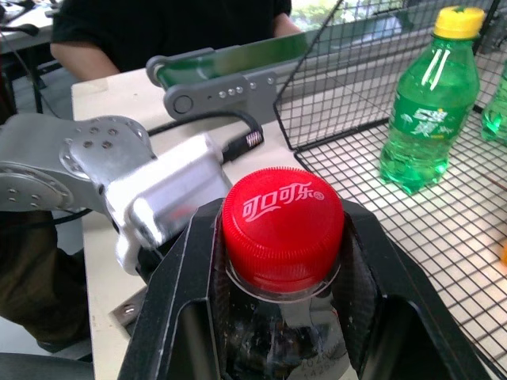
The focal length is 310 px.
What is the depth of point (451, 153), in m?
0.344
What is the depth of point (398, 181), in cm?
30.4
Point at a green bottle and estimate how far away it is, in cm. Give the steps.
Location: (428, 104)
Edge pixels: (397, 82), (469, 112)
Size in the image = √((469 − 397)² + (112 − 82)²) = 78 px
Physical size ≈ 6.0 cm
Depth = focal length × physical size / size in the image = 310 × 6.0 / 78 = 23.8 cm
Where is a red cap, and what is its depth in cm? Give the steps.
Location: (283, 226)
Edge pixels: (283, 168), (283, 293)
Size in the image = 293 − 168 = 125 px
Physical size ≈ 3.1 cm
Depth = focal length × physical size / size in the image = 310 × 3.1 / 125 = 7.7 cm
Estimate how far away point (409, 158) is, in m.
0.281
